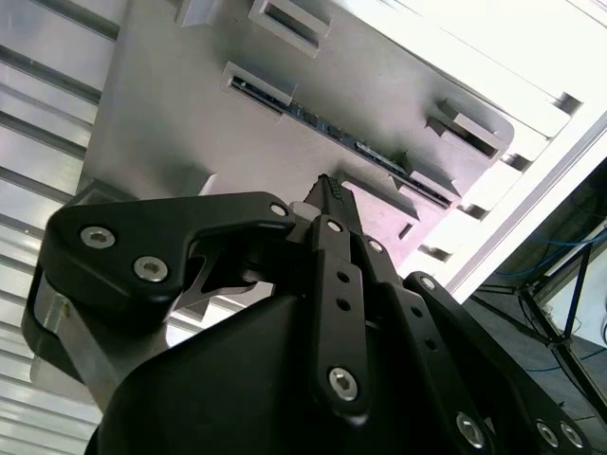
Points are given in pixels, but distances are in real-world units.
The point at (x=85, y=67) and the point at (x=376, y=344): distance?
Answer: 9 inches
Quick check: how far is the point at (x=320, y=313) from the point at (x=474, y=349)?
Answer: 2 inches
Please compare the point at (x=65, y=289) and the point at (x=85, y=67) and say which is nearer to the camera.
Answer: The point at (x=65, y=289)
Depth to the point at (x=320, y=313), please.
Answer: 3 inches
I'd like to know how much farther the point at (x=516, y=196) is than the point at (x=376, y=344) from where the camera is.
Answer: 6 inches
Which is the far one, the point at (x=59, y=198) or the point at (x=474, y=349)?
Answer: The point at (x=59, y=198)
